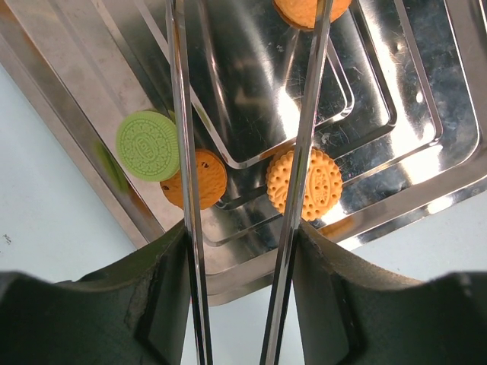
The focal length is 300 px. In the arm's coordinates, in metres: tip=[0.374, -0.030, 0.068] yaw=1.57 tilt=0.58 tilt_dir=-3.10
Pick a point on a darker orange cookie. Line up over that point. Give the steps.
Darker orange cookie: pixel (211, 174)
Spot straight below the gripper: (245, 186)
Error right in the picture ~ -0.022 m
Error up in the picture ~ 0.011 m
Picture right, in the arm's axes = (cos(yaw), sin(yaw)) = (cos(1.57), sin(1.57)) = (0.001, 1.000)
Picture up, in the arm's axes = (-sin(yaw), cos(yaw)) = (-1.000, 0.001)
Move = error right * picture right + error up * picture up = -0.022 * (0.001, 1.000) + 0.011 * (-1.000, 0.001) = (-0.011, -0.022) m
Goal = tip + move = (0.374, -0.030) + (-0.011, -0.022) = (0.363, -0.052) m
Distance to move = sqrt((-0.011)**2 + (-0.022)**2) = 0.025 m
Lined up already (within 0.02 m)? 0.025 >= 0.02, so no
